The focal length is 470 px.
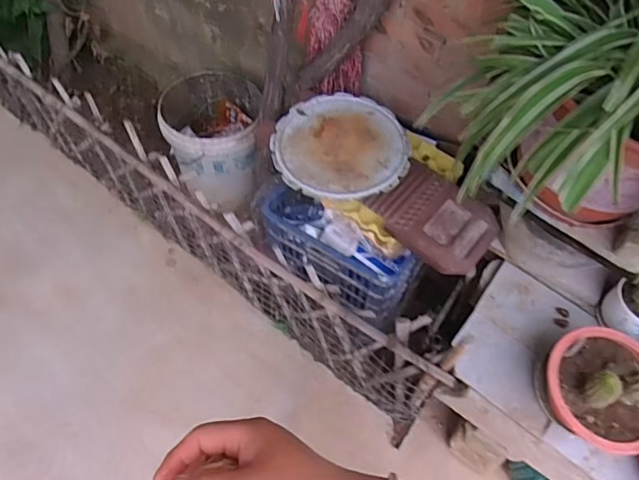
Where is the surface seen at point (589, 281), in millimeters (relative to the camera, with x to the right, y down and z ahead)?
(568, 87, 956)

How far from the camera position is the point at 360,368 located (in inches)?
46.16

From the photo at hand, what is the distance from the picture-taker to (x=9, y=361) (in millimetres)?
1305

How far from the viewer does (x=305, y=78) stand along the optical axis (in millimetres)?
1137

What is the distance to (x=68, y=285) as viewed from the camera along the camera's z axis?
1.440m

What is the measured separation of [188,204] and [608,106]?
0.963 metres

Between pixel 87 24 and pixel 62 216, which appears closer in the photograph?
pixel 62 216

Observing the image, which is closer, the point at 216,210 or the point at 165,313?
the point at 216,210

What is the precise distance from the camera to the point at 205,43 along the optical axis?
1656 millimetres

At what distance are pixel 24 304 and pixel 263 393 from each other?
2.388 feet

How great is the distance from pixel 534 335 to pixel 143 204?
3.880 feet

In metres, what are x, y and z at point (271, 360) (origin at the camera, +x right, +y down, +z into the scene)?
(-0.132, 0.336, 1.324)

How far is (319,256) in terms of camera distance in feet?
3.391

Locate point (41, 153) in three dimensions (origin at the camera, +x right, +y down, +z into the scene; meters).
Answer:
(-0.943, -0.296, 1.661)

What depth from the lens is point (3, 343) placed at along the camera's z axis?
1323mm

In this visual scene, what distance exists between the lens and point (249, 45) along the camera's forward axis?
148.4 centimetres

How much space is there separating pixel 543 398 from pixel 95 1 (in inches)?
78.17

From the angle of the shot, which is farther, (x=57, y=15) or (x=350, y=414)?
(x=57, y=15)

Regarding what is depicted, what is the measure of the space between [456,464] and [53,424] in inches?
39.81

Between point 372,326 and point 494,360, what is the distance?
0.815 ft

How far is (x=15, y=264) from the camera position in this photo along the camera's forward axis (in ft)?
4.801

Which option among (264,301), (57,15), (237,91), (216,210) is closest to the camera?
(216,210)

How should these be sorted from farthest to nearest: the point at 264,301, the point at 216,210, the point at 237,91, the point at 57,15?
the point at 57,15
the point at 237,91
the point at 264,301
the point at 216,210
